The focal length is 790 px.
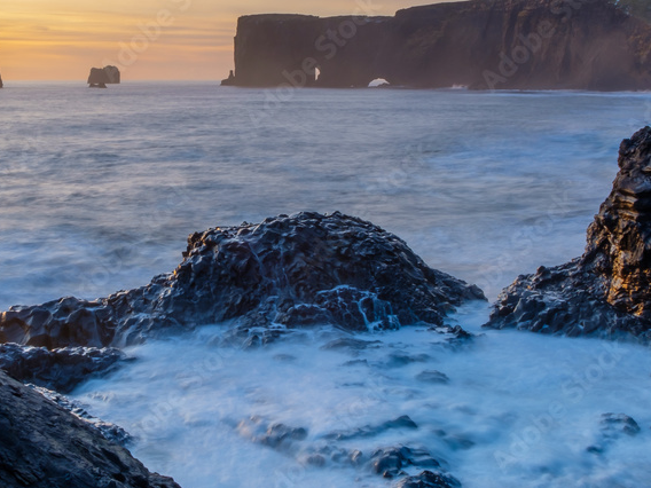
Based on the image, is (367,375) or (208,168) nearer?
(367,375)

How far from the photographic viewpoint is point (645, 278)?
9.12 m

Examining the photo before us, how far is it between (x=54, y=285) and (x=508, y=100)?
59613 millimetres

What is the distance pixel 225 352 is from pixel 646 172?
16.9 feet

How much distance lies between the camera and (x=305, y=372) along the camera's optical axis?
7.57m

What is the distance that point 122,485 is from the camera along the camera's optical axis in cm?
374

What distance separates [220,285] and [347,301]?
58.9 inches

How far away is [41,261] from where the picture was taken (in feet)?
43.2

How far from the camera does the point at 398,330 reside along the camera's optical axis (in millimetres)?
8846

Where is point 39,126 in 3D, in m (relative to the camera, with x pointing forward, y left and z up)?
(45.24, 17.03, 7.02)

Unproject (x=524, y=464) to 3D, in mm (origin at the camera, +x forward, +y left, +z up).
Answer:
(5915, -1430, -1605)

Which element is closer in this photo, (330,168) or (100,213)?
(100,213)

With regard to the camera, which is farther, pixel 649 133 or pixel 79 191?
pixel 79 191

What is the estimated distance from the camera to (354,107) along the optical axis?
204 ft

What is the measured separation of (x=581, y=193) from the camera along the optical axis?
65.2ft

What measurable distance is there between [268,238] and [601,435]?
14.7ft

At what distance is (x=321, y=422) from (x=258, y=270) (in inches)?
123

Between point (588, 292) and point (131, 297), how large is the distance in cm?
536

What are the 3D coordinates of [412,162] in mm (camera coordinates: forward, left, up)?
(27621, -2934, 2830)

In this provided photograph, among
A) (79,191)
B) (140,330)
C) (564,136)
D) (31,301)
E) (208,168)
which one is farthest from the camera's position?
(564,136)

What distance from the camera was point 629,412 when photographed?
271 inches

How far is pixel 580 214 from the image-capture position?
16.9m

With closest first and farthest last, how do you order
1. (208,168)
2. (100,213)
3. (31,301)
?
1. (31,301)
2. (100,213)
3. (208,168)
